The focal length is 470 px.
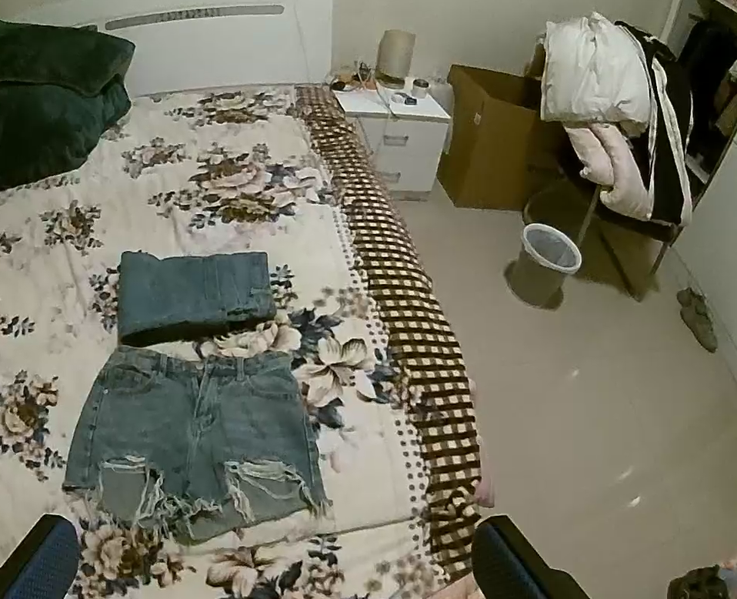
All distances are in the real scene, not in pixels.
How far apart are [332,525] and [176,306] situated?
47.4 cm

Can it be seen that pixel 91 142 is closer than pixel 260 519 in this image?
No

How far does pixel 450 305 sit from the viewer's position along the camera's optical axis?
1.699 meters

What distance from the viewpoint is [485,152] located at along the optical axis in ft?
6.326

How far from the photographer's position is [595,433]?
1450mm

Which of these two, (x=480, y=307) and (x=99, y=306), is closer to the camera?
(x=99, y=306)

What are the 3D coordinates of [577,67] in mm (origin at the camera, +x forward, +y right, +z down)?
(1487, 805, -877)

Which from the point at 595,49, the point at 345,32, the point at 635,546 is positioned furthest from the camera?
the point at 345,32

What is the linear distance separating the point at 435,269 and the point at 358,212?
715mm

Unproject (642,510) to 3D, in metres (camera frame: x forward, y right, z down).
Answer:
(1.277, 0.960, 0.634)

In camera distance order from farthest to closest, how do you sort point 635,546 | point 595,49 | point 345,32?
point 345,32 → point 595,49 → point 635,546

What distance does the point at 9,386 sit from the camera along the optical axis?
676mm

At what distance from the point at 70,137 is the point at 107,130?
21.7 centimetres

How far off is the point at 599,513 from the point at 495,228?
127.5 centimetres

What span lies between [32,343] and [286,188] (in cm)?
72.1

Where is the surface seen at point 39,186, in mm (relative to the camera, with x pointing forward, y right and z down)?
(1096, -913, -371)

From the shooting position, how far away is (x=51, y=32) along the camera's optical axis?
3.953 feet

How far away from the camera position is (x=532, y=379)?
1.545 meters

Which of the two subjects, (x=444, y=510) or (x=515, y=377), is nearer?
(x=444, y=510)

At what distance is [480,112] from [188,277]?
56.76 inches

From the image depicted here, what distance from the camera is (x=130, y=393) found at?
0.711 metres

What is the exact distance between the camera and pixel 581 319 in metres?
1.808

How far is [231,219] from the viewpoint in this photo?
107.4 centimetres
